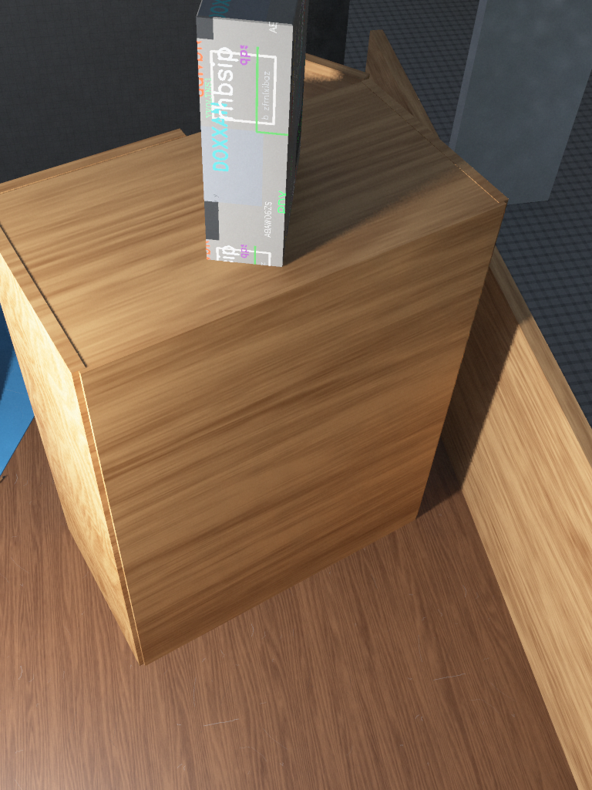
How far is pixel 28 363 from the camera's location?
0.846 m

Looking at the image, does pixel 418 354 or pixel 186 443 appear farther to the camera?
pixel 418 354

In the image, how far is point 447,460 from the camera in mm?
1271

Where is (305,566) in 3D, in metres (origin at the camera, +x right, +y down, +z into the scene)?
(0.012, 0.215, 1.114)

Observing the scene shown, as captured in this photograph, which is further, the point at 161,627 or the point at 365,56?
the point at 365,56

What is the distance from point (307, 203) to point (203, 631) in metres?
0.563

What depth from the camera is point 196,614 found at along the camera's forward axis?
40.88 inches

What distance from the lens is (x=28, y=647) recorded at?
1.069 m

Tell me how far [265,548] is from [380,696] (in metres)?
0.229

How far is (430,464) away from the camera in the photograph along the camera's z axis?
110.1 centimetres

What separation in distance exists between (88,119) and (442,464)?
886mm

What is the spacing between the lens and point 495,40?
2325 millimetres

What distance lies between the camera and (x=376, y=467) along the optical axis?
1.024 meters

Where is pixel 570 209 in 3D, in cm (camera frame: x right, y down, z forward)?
(86.4, -58.4, 279.7)

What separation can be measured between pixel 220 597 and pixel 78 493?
0.766 ft

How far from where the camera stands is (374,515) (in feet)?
3.672

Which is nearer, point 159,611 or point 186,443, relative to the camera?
point 186,443
